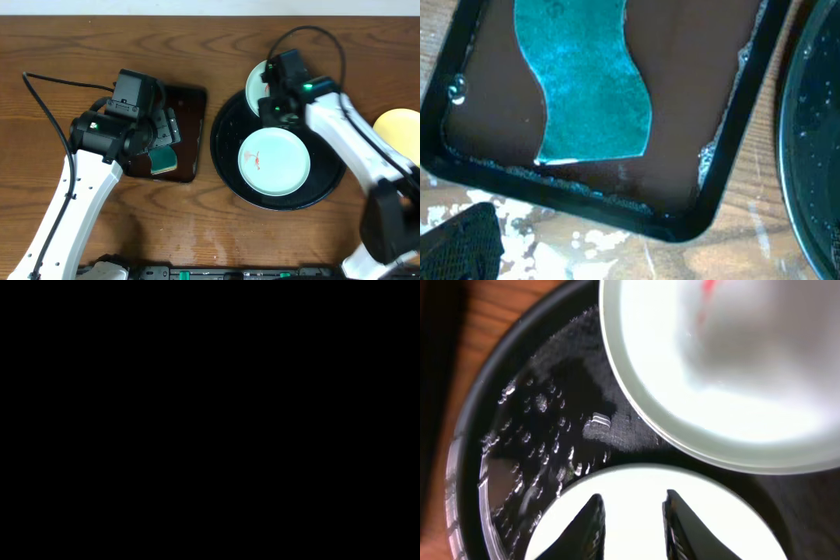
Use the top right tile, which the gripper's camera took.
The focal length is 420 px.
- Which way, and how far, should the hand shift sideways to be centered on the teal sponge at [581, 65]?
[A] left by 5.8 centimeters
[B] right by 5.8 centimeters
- [A] left by 5.8 centimeters
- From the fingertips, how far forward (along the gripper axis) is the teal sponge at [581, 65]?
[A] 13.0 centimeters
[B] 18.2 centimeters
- [B] 18.2 centimeters
